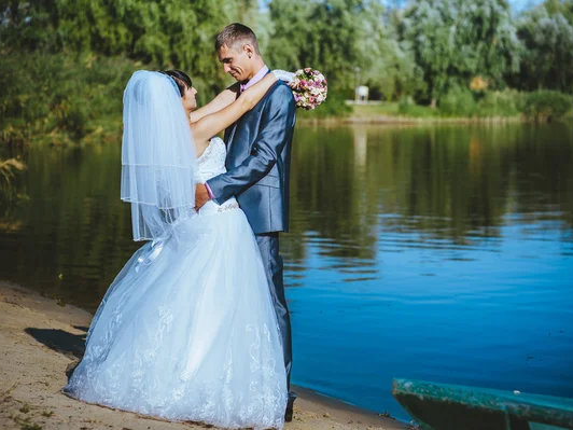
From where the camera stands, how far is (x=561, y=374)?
7753 millimetres

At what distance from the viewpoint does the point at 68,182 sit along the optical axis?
2296 centimetres

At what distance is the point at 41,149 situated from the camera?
34549 millimetres

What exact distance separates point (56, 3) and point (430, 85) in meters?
35.9

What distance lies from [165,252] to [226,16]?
1517 inches

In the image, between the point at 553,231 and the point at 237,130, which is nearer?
the point at 237,130

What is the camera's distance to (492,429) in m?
3.97

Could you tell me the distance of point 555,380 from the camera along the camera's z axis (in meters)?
7.59

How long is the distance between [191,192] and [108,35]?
37.4 meters

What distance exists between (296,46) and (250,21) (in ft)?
45.9

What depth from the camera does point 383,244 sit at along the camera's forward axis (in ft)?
47.2

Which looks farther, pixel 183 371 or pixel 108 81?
pixel 108 81

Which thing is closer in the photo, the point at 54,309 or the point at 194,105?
the point at 194,105

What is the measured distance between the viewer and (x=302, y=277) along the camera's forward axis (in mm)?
11695

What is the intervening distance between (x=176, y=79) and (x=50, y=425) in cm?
208

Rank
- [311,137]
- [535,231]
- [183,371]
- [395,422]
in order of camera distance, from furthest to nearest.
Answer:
1. [311,137]
2. [535,231]
3. [395,422]
4. [183,371]

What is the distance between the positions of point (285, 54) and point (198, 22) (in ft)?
65.3

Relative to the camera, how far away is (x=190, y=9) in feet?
137

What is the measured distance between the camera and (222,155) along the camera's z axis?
5.75 m

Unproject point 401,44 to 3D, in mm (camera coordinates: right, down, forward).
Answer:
(8027, -11908, 70983)

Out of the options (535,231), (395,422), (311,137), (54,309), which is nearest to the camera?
(395,422)

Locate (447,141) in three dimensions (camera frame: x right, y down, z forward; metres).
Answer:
(7.19, -3.27, 45.27)

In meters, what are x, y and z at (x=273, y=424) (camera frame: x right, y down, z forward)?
(-0.07, 1.09, 5.27)
